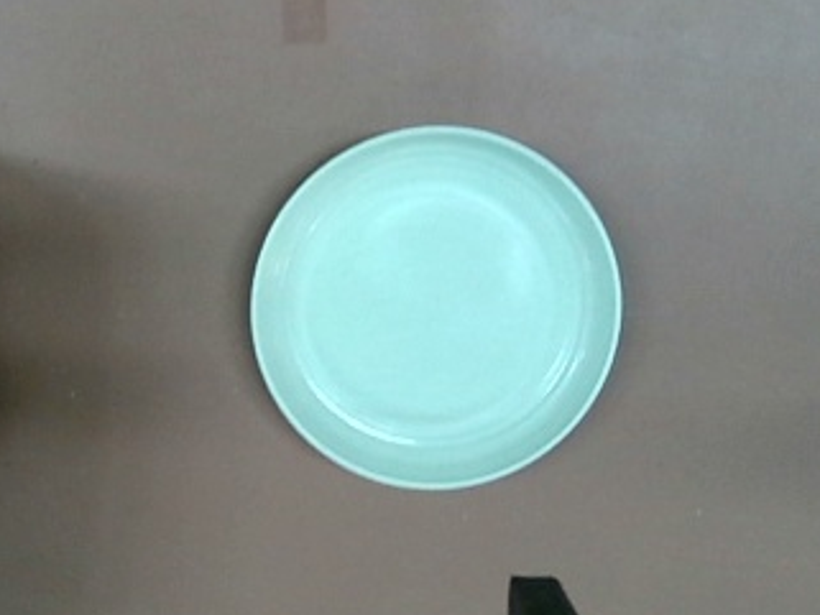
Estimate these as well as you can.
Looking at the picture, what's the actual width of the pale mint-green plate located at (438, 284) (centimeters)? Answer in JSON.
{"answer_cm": 19.9}
